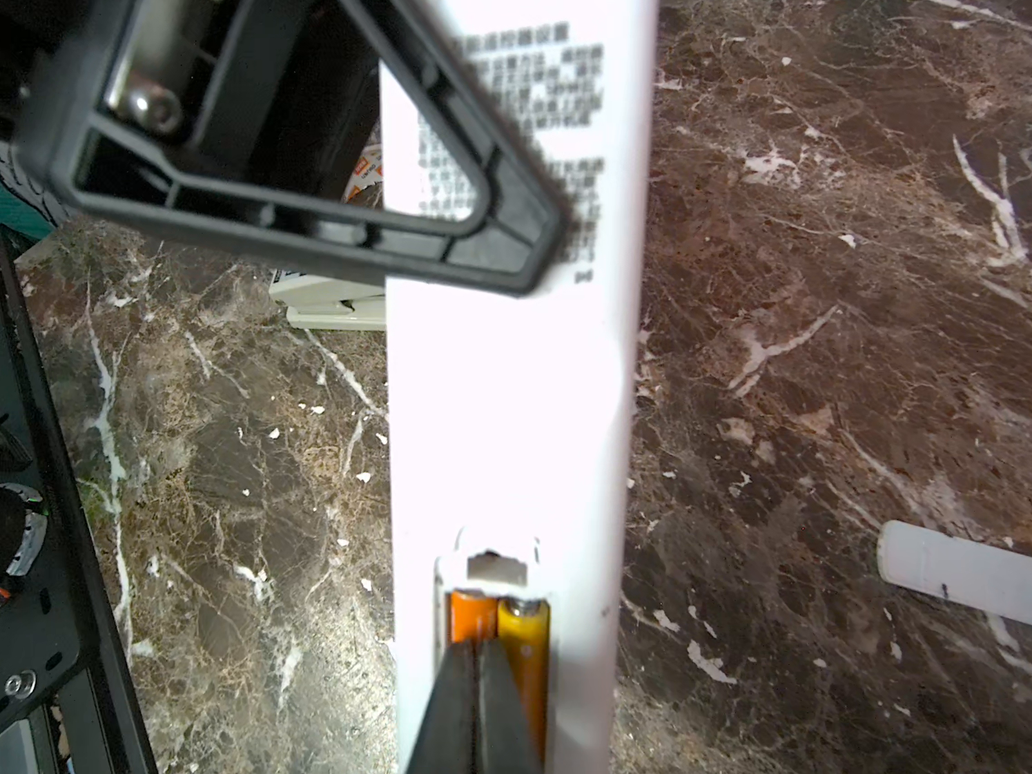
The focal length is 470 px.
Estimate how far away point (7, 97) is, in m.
0.077
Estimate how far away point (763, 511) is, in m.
0.217
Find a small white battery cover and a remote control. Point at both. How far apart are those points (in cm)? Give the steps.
Small white battery cover: at (977, 574), depth ≈ 18.9 cm
Remote control: at (515, 402), depth ≈ 8.6 cm
Offset across the image ≈ 21.0 cm
Depth offset = 18.9 − 8.6 = 10.3 cm
Straight-line distance = √(offset across the image² + depth offset²) = √(21.0² + 10.3²) = 23.4 cm
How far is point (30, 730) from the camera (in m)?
0.258
